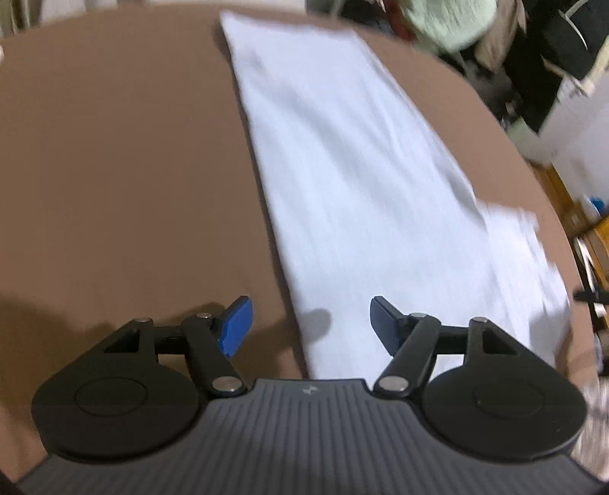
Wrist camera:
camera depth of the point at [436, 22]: 29.7 inches
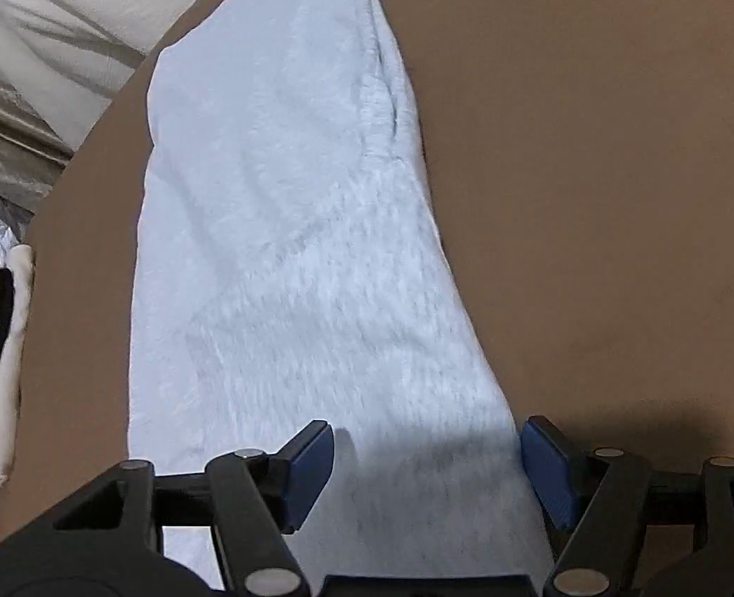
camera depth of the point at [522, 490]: 5.1 inches
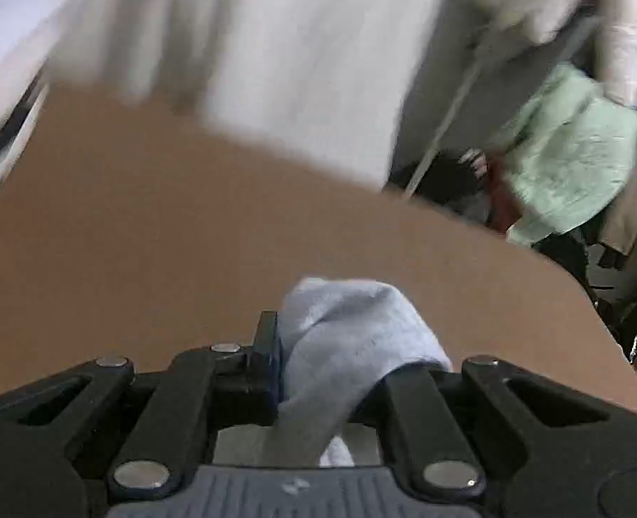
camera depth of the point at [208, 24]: 38.2 inches
